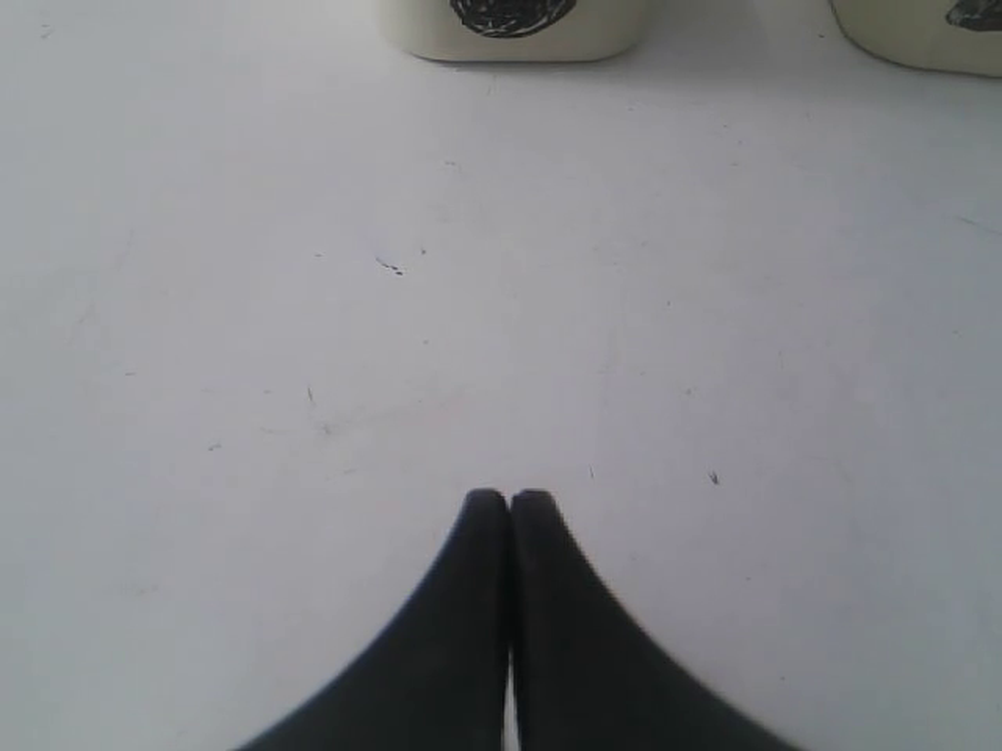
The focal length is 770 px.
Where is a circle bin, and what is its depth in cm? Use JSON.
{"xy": [440, 30], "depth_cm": 40.9}
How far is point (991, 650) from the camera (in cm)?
22.1
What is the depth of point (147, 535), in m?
0.226
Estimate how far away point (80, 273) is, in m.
0.297
